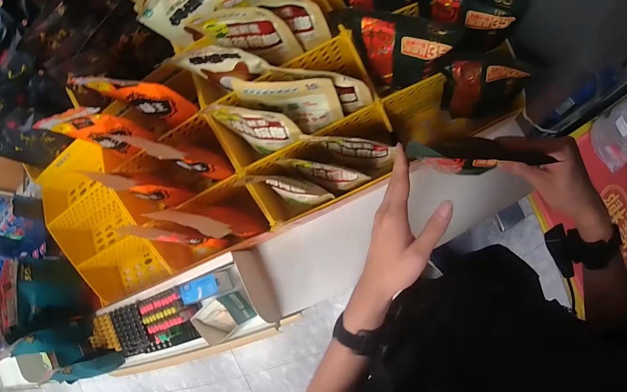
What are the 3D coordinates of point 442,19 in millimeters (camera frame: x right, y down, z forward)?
(193, -264, 434)

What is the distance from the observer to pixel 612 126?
3.426ft

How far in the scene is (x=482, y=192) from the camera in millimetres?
618

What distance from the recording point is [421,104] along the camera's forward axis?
61.0cm

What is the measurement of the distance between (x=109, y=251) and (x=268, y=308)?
0.38 metres

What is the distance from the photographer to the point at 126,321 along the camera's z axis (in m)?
0.65

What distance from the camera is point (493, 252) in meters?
0.76

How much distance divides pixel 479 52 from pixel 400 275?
363mm

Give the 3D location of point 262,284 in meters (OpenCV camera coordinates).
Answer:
(-0.107, 0.185, 0.692)

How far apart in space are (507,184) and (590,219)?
13.32 inches

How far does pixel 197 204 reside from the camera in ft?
1.94

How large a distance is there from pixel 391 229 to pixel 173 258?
1.817ft

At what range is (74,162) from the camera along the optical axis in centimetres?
63.6

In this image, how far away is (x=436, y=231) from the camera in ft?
1.03

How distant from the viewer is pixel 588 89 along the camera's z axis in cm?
66.2

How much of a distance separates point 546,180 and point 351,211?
1.306 feet

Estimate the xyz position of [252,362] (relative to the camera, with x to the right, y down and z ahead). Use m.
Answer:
(-0.308, 0.837, 1.542)
